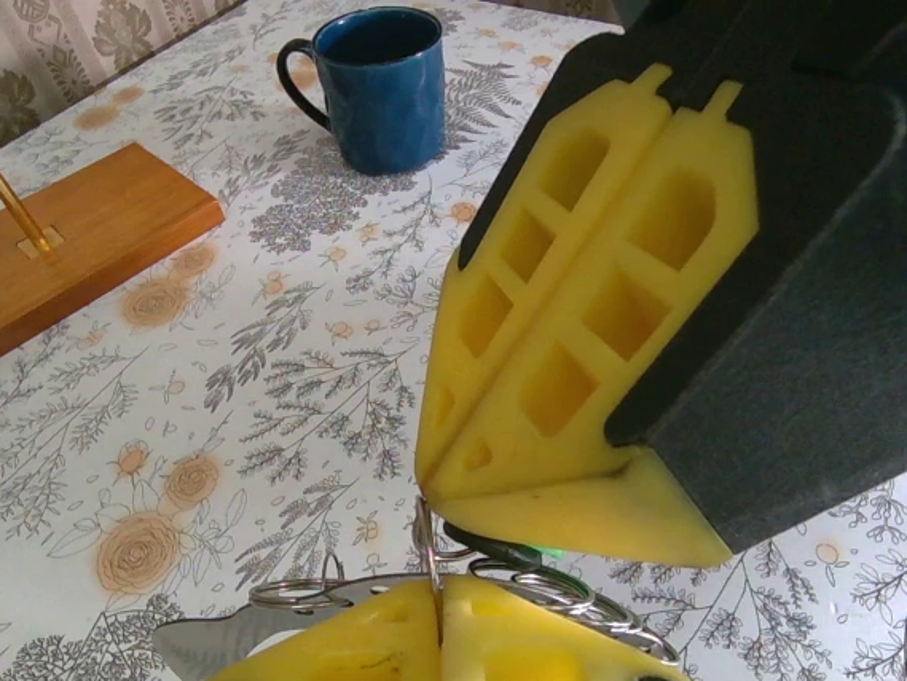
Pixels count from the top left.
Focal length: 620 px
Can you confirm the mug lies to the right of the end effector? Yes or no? no
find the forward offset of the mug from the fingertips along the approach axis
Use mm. 373 millimetres
